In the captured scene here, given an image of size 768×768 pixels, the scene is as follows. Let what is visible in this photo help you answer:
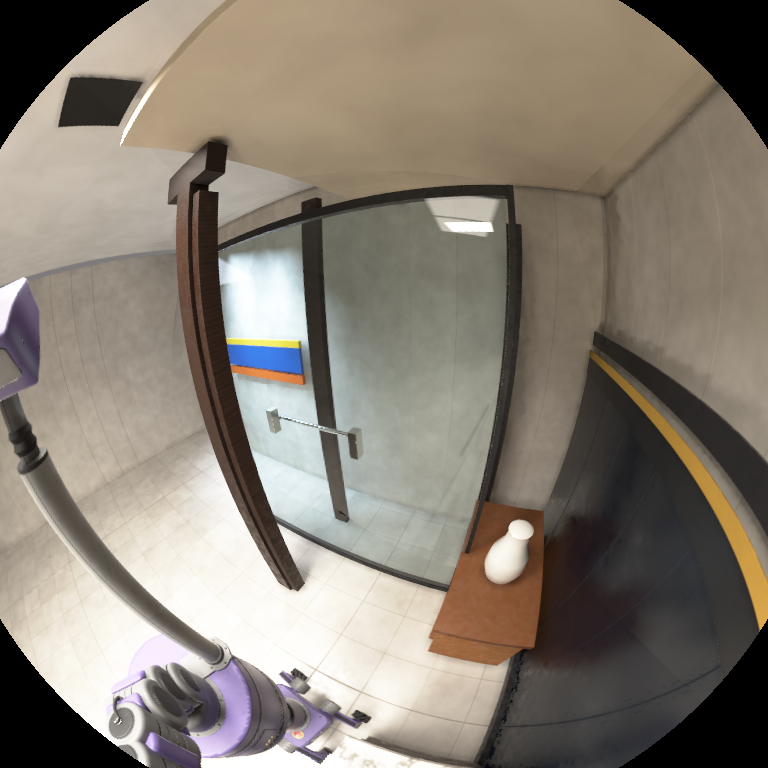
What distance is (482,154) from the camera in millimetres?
845

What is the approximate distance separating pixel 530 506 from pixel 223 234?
12.508 ft

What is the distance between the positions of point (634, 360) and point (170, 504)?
147.21 inches

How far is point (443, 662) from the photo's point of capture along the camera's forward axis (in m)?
0.948

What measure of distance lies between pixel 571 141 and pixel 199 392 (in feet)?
5.911

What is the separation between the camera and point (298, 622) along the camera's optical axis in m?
1.212

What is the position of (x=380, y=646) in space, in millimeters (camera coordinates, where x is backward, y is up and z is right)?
(-1085, -1574, -21)

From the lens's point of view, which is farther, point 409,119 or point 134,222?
point 134,222

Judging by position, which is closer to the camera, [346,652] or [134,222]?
[346,652]

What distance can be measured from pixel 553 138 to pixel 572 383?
1.327m

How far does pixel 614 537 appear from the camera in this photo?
0.597 metres

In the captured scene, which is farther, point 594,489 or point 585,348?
point 585,348

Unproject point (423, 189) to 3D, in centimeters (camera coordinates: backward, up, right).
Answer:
(-77.1, 67.8, 13.8)

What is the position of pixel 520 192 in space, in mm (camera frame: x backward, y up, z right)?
(-1142, 1094, 780)

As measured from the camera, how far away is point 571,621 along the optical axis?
23.40 inches

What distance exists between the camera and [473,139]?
727mm

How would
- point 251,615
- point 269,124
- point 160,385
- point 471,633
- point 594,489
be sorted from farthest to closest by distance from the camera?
point 160,385 → point 251,615 → point 594,489 → point 471,633 → point 269,124

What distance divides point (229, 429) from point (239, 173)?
153.7cm

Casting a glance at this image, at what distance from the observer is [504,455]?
173.0 centimetres

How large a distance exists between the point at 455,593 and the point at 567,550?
0.614m

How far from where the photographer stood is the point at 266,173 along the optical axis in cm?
126.3

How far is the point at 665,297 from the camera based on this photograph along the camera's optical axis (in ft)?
1.789

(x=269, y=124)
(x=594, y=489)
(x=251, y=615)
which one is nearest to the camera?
(x=269, y=124)
